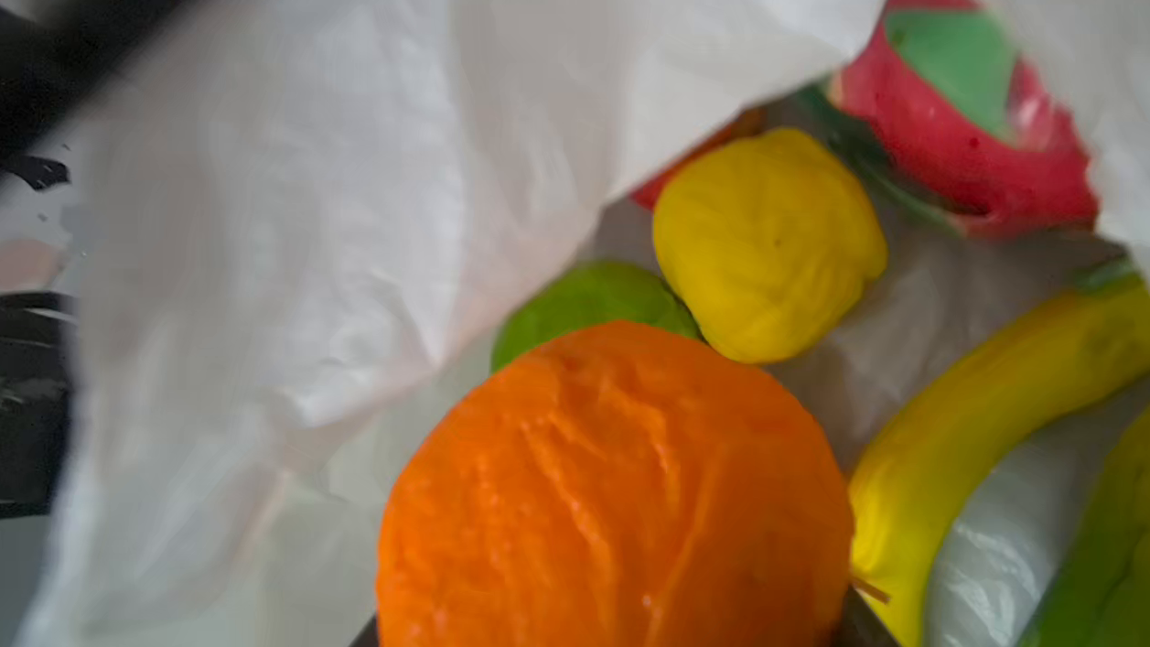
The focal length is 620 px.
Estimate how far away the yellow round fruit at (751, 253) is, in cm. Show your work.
Physical size ≈ 5.9 cm
Endpoints: (683, 298), (859, 184)
Apparent size = √((859 - 683)² + (298 - 184)²) = 210 px
Depth = focal length × physical size / apparent size = 620 × 5.9 / 210 = 17.4 cm
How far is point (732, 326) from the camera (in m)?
0.177
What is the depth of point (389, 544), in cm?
7.2
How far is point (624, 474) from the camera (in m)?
0.070
